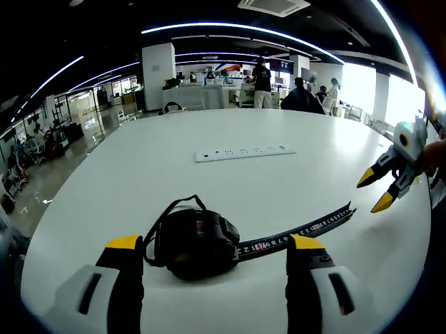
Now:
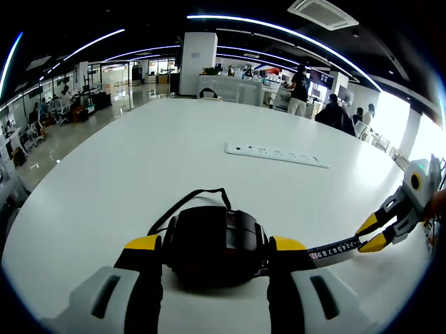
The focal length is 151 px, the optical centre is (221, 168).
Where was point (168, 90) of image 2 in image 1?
[135, 109]
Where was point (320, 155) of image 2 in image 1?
[287, 142]
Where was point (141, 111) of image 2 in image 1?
[112, 139]
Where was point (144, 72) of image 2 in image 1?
[109, 95]
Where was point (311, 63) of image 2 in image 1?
[269, 52]
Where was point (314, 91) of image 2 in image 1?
[277, 79]
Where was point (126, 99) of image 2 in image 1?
[97, 125]
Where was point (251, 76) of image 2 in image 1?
[213, 78]
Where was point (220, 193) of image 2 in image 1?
[194, 199]
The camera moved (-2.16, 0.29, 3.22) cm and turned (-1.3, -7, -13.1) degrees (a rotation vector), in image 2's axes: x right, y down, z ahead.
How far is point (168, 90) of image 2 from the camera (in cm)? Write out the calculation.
Same point in image 1: (135, 109)
Lens distortion: too large to triangulate
Depth ≈ 479.2 cm
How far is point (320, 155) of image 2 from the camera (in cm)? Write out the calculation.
Same point in image 1: (287, 142)
Lens distortion: too large to triangulate
Depth ≈ 40.1 cm
